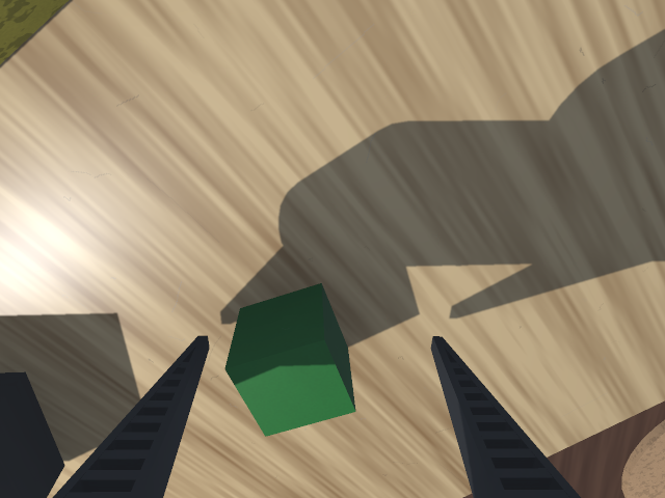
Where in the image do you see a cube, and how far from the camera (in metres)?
[291, 361], 0.120 metres

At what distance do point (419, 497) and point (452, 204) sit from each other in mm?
147

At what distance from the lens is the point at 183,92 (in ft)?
0.374

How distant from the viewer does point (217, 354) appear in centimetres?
15.5

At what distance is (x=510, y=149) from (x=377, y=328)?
2.91 inches

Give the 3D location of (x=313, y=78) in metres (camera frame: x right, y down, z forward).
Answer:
(-0.005, -0.046, 0.114)

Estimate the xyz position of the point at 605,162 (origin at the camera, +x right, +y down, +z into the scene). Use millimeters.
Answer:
(83, -26, 129)

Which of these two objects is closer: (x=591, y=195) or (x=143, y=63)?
(x=143, y=63)

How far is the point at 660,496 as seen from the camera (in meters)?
0.202

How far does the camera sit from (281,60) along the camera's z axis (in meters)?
0.112

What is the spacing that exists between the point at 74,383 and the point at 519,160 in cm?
17.3

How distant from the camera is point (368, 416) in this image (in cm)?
17.4

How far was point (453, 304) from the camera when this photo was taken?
0.492 feet

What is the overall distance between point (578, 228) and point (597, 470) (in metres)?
0.131

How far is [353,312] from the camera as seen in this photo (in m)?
0.150

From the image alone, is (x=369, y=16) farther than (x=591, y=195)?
No

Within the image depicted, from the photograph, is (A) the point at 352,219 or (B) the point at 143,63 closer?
(B) the point at 143,63

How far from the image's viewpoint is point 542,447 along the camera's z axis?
7.39 inches
